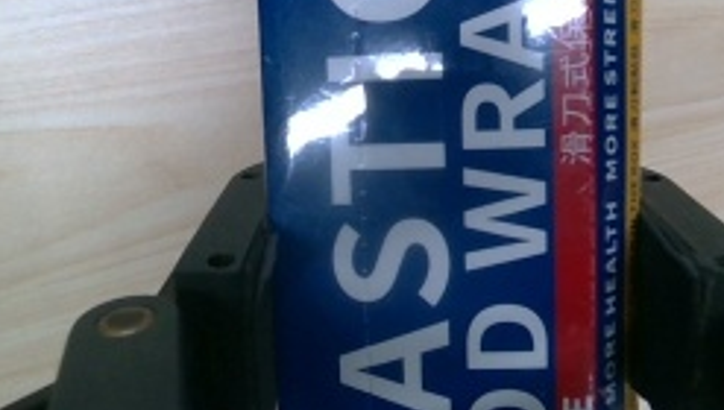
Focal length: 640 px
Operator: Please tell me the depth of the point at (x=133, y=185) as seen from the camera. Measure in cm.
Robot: Approx. 19.6 centimetres
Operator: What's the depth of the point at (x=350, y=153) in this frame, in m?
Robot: Approx. 0.080 metres
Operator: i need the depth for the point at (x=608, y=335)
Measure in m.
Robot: Approx. 0.080 metres
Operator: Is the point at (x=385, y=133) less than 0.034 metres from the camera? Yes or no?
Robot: No
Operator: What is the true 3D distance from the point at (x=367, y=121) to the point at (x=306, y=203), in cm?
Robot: Approx. 1.3 centimetres
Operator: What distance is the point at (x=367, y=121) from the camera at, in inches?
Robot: Approx. 3.1 inches
